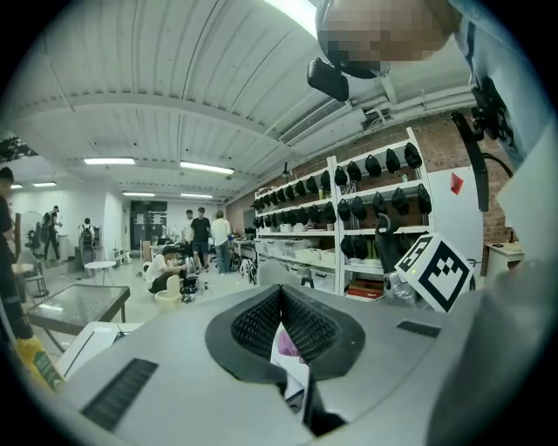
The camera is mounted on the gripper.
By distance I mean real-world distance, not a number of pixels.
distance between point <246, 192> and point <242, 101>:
11 feet
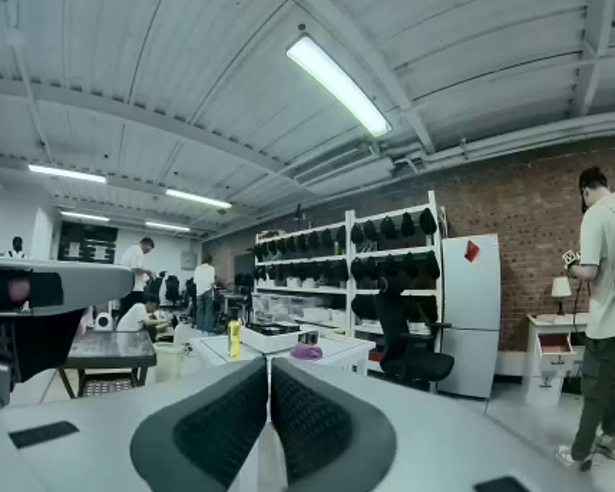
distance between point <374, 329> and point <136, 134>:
13 feet
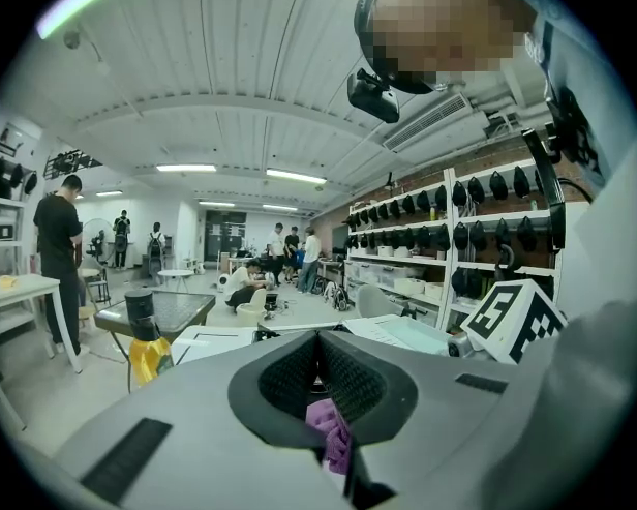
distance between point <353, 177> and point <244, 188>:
10 feet
